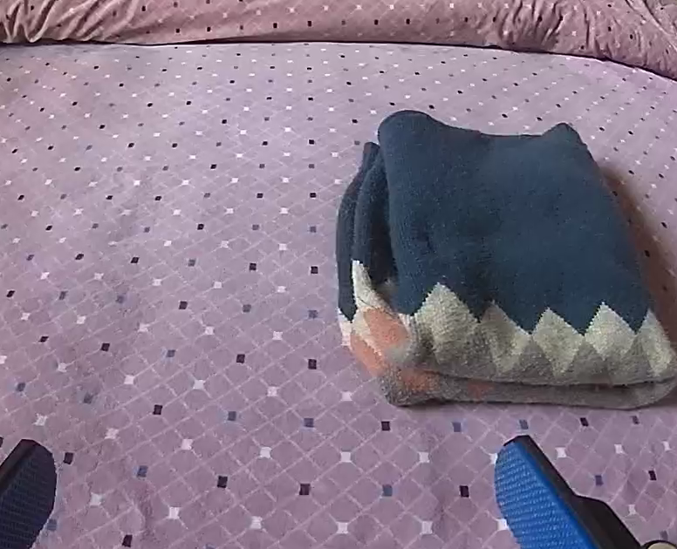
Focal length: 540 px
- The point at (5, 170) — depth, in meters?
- 0.547 meters or so.
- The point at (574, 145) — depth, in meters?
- 0.520 meters or so.
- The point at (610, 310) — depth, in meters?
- 0.356 meters or so.
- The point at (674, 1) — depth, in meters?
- 1.041 meters or so.
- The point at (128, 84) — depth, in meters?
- 0.691 meters or so.
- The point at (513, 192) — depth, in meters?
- 0.444 meters or so.
